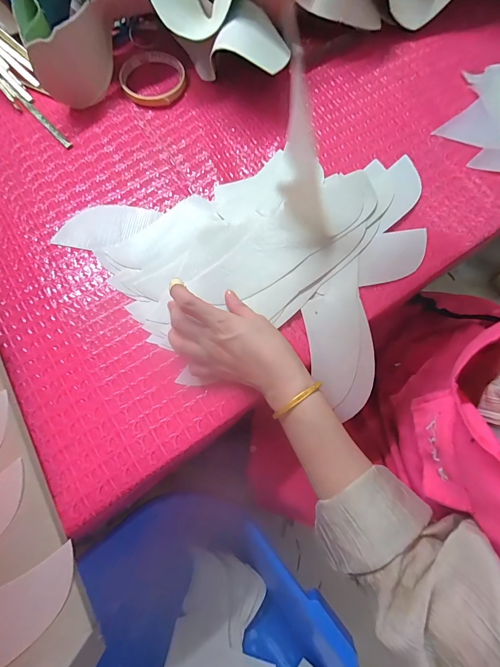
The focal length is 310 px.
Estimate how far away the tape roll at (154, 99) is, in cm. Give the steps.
Edges: (118, 79), (186, 79)
True span: about 8.9 cm
Span in the image = 186 - 118 = 68 px
Distance = focal length * true span / span in the image = 310 * 8.9 / 68 = 40.6 cm
